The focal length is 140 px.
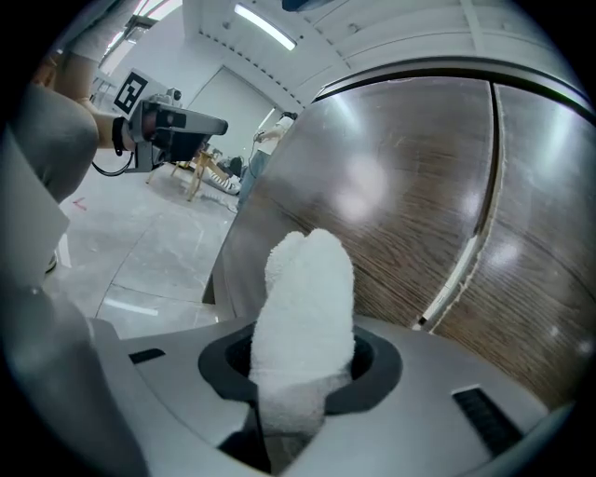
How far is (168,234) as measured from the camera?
0.572 metres

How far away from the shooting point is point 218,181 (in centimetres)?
258.0

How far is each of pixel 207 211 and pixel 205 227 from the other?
15.78 inches

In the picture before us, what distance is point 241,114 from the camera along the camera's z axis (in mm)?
2904

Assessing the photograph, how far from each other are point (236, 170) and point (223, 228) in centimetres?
322.1

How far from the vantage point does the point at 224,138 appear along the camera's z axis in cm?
307.6

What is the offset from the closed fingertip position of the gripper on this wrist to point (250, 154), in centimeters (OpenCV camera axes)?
(-144.3, -253.0, 352.8)

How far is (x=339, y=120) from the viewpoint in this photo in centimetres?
20.4

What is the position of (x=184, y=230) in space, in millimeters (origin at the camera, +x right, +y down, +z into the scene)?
(-688, -50, 708)

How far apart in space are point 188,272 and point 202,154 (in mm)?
1115

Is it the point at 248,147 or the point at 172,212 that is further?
the point at 248,147

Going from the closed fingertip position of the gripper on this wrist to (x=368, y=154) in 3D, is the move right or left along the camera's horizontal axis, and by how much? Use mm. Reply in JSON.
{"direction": "right", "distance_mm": 92}

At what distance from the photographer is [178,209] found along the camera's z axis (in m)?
0.870

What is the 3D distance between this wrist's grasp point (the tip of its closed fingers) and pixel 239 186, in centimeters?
359.3

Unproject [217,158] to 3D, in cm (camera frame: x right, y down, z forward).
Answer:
(-225.3, -219.5, 323.9)

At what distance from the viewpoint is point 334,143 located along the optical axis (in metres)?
0.194

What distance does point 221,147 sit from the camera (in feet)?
10.374

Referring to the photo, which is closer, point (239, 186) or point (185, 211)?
point (185, 211)

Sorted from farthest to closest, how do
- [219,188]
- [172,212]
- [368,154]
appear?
[219,188]
[172,212]
[368,154]

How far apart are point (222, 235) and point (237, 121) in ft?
12.753

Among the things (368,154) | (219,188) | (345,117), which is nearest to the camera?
(368,154)

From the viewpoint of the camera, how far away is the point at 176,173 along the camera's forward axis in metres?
1.781

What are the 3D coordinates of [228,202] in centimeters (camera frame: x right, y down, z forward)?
(-114.2, -58.3, 209.0)

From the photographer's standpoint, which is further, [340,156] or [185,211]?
[185,211]

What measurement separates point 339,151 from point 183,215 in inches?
43.99

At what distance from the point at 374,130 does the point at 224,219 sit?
1464 millimetres
